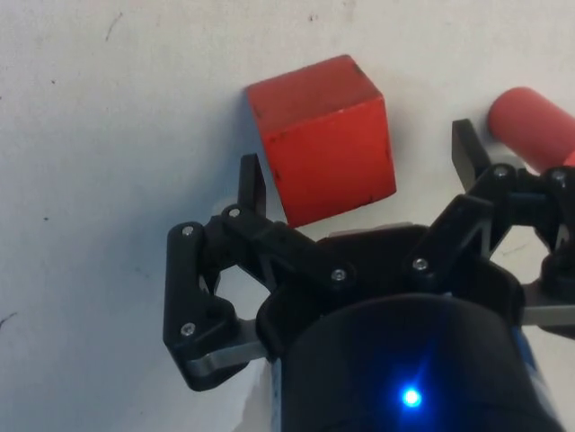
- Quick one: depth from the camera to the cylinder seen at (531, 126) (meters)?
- Roughly 0.251 meters
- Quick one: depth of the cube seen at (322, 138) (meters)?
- Roughly 0.212 meters
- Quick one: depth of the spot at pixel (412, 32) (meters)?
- Roughly 0.245 meters
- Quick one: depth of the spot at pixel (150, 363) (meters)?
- Roughly 0.337 meters
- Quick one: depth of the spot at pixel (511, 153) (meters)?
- Roughly 0.292 meters
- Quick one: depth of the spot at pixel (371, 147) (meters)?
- Roughly 0.218 meters
